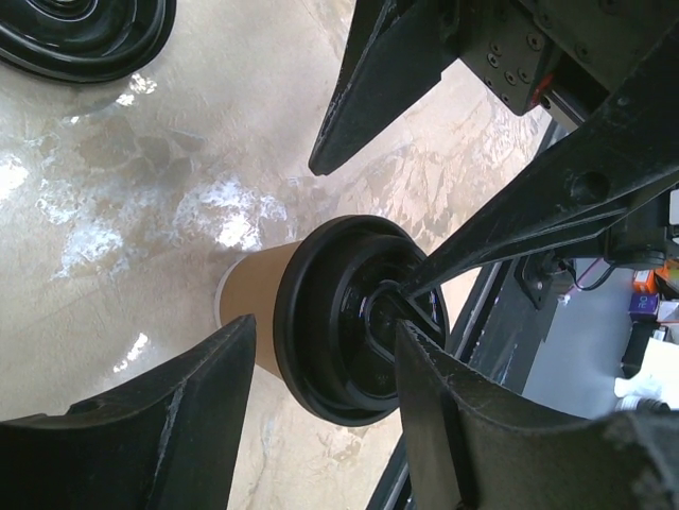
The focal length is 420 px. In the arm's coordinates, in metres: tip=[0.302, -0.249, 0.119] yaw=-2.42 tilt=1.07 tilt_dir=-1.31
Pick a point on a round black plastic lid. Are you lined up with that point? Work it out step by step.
Round black plastic lid: at (76, 41)
Spot straight below the gripper: (323, 326)
Gap right in the picture ≈ -0.070 m
Gap up in the picture ≈ 0.115 m
Picture right, in the arm's axes = (cos(yaw), sin(yaw)) = (cos(-2.42), sin(-2.42)) = (-0.751, -0.661)
Picture up, in the arm's axes = (-sin(yaw), cos(yaw)) = (0.661, -0.751)
Move = gap right × picture right + gap up × picture up = -0.070 × (-0.751, -0.661) + 0.115 × (0.661, -0.751) = (0.129, -0.040) m
Target = tip + move = (0.302, -0.249) + (0.129, -0.040) = (0.431, -0.289) m
Distance to move = √(0.129² + (-0.040)²) = 0.135 m
Lined up (within 0.02 m)? 0.135 ≥ 0.02, so no
